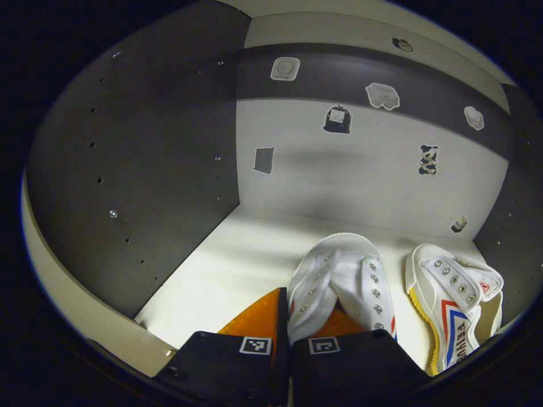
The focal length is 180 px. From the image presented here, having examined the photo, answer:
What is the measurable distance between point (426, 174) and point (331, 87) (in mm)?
187

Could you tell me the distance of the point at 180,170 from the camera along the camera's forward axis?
16.8 centimetres

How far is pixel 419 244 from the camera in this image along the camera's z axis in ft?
0.66

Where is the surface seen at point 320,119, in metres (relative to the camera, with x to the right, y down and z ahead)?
(0.058, -0.118, 0.194)

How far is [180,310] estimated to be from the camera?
0.13 metres

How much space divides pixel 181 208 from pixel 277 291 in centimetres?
13.6

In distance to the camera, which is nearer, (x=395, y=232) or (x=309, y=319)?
(x=309, y=319)

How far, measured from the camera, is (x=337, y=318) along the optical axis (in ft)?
0.25

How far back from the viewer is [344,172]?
0.23 m

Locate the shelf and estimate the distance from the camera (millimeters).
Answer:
(223, 265), 185 millimeters

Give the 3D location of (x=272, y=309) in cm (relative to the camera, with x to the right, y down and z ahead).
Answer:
(-0.1, 7.7, 9.8)

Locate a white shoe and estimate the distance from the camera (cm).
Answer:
(344, 271), 11.8 cm

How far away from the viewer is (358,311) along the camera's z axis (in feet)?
0.25

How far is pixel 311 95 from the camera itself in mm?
179

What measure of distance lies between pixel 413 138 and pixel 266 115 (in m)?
0.20

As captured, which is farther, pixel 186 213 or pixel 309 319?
pixel 186 213

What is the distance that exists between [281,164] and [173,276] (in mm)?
213

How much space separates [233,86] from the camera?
0.20m

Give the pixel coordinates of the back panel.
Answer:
(358, 169)

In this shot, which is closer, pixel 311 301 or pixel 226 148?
pixel 311 301
